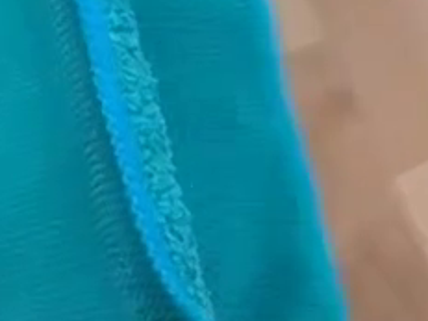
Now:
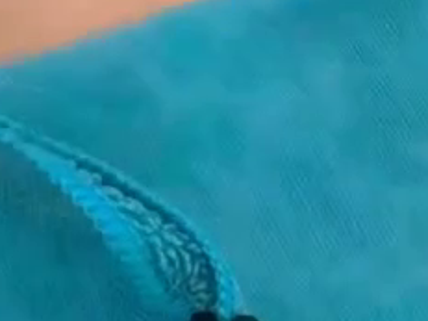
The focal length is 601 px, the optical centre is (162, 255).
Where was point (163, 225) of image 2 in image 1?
moved
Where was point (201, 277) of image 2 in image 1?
moved
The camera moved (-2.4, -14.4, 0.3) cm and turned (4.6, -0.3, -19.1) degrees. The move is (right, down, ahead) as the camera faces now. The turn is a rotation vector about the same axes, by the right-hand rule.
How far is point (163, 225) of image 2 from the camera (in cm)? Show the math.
Same point in image 1: it moved, so can't triangulate
Estimated depth ≈ 13.0 cm
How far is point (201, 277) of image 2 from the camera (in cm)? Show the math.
Same point in image 1: it moved, so can't triangulate
Estimated depth ≈ 12.8 cm
